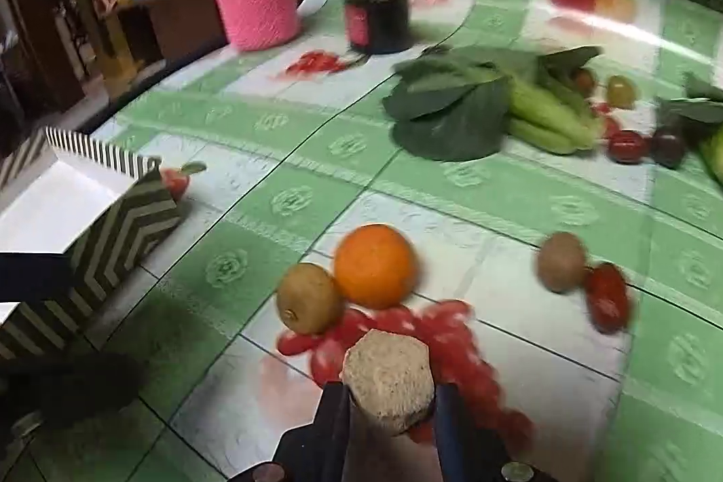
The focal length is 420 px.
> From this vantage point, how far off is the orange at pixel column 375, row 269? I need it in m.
0.144
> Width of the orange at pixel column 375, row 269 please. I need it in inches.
1.2
